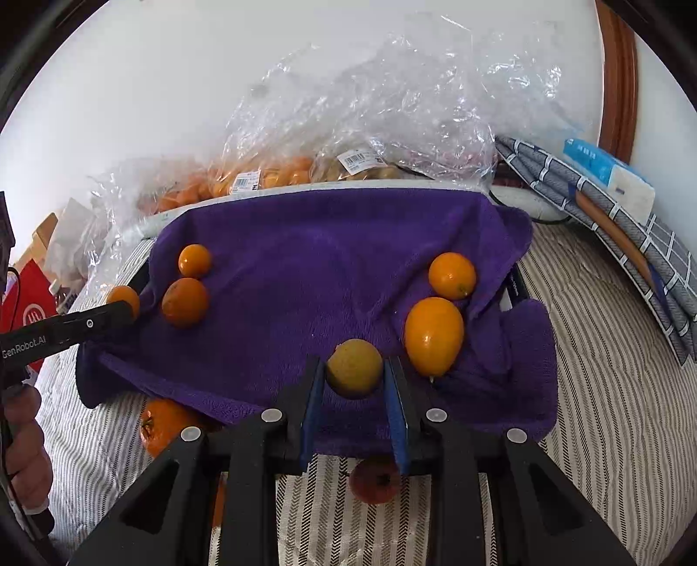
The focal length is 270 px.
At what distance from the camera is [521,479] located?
0.045m

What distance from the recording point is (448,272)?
16.1 centimetres

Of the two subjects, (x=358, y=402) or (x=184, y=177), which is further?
(x=184, y=177)

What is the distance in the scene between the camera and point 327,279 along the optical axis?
0.660 feet

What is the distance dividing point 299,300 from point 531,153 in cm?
27.3

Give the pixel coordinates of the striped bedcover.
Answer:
(588, 391)

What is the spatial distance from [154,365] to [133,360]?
0.026 m

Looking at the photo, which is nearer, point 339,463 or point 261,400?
point 339,463

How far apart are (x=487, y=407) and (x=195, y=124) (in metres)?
0.546

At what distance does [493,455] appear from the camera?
6.0 centimetres

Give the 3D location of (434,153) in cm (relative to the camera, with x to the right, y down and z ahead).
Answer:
(8.6, -15.1, 24.8)

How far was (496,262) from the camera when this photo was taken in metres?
0.160

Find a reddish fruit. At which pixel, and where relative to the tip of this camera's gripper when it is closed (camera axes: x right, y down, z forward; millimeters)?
(375,483), offset (8, 46, -33)

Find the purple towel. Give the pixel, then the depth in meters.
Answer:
[305,261], 0.220 meters

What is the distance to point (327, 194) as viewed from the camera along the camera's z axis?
0.243m

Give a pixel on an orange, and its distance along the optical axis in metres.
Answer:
(164,425), 0.104 metres

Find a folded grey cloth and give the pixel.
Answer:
(631, 244)

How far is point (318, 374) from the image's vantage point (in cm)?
10.4

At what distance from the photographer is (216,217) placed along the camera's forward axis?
26.4 cm

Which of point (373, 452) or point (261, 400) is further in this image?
point (261, 400)

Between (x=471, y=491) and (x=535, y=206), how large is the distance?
28.1 cm

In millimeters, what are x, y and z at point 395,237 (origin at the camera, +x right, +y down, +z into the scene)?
(35, -49, 220)
